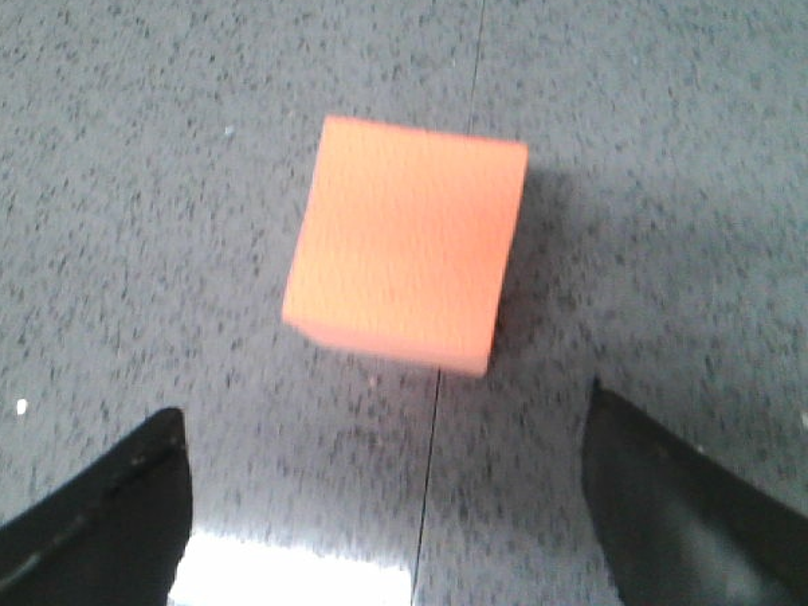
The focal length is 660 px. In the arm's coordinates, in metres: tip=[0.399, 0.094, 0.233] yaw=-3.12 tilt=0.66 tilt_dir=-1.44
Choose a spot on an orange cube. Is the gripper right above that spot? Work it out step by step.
Orange cube: at (407, 237)
Spot straight below the gripper: (419, 458)
Gap right in the image ≈ 0.001 m
Gap up in the image ≈ 0.059 m
Image right, in the arm's axes = (cos(yaw), sin(yaw)) = (cos(-3.12), sin(-3.12)) = (-1.000, -0.022)
Image up, in the arm's axes = (-sin(yaw), cos(yaw)) = (0.022, -1.000)
Move = gap right × image right + gap up × image up = 0.001 × (-1.000, -0.022) + 0.059 × (0.022, -1.000) = (0.000, -0.059) m
Goal = tip + move = (0.399, 0.094) + (0.000, -0.059) = (0.399, 0.035) m
Length of the move = √(0.000² + (-0.059)²) = 0.059 m
Lined up (within 0.02 m)? 0.059 ≥ 0.02, so no
